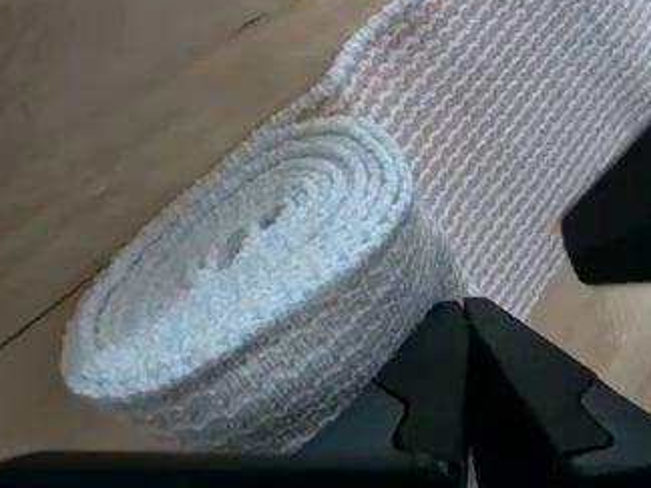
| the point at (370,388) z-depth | 2.8 inches |
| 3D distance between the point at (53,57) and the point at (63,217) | 0.8 inches |
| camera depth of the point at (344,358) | 3.5 inches |
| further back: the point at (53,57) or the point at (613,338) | the point at (613,338) |
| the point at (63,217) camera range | 3.3 inches |
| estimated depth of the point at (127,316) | 3.4 inches |
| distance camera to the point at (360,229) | 3.5 inches |
